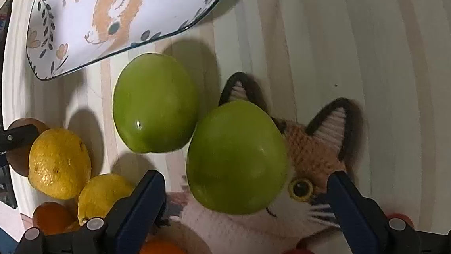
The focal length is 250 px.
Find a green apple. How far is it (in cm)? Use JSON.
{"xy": [237, 154], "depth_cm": 11.3}
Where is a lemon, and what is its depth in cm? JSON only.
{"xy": [58, 156], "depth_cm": 14.9}
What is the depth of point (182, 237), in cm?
17.2
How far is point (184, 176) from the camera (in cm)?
17.1
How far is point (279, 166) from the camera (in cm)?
11.8
